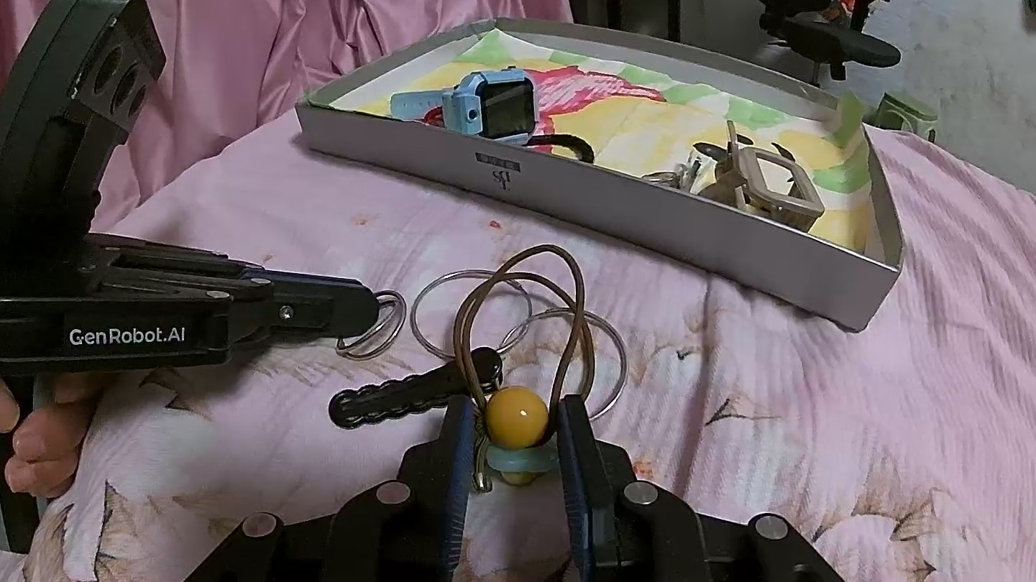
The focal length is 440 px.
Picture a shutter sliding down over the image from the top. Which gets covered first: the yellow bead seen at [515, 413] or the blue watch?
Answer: the blue watch
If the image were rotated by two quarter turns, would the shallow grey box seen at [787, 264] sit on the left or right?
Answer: left
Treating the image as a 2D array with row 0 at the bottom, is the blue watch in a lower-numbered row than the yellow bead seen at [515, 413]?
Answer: no
